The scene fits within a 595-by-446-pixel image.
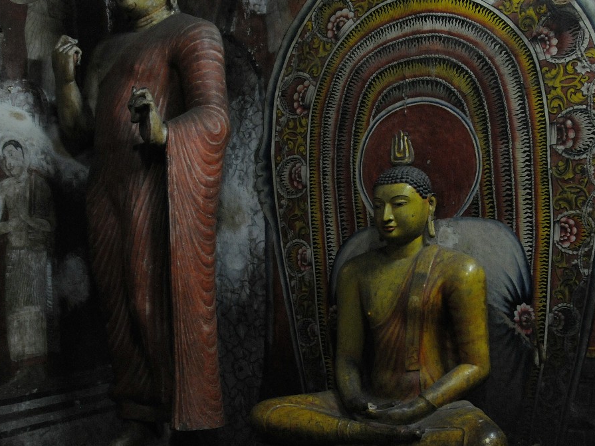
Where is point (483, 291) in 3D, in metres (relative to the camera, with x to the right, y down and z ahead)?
(0.81, 0.30, 3.17)

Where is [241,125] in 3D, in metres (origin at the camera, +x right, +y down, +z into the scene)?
(-0.32, -0.55, 4.18)

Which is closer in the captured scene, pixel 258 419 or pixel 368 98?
pixel 258 419

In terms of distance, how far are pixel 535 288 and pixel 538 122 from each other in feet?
2.50

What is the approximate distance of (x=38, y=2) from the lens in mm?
4028

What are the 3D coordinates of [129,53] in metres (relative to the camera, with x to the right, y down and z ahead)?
(-0.80, -0.81, 3.55)

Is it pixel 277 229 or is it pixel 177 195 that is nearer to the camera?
pixel 177 195

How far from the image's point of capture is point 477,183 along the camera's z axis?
11.5ft

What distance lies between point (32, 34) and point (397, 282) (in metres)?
2.36

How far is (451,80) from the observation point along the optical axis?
11.7 ft

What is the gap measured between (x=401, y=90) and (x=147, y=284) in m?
1.58

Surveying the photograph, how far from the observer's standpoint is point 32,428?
12.2ft

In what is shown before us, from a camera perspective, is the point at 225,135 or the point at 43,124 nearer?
the point at 225,135

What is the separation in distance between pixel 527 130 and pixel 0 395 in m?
2.82

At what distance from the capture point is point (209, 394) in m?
3.21

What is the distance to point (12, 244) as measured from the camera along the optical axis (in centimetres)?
376

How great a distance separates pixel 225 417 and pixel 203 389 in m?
0.85

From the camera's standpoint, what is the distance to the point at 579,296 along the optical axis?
324 cm

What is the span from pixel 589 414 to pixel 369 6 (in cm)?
224

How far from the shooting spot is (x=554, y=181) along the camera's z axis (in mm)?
3319

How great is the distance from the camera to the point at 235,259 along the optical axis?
13.6 ft
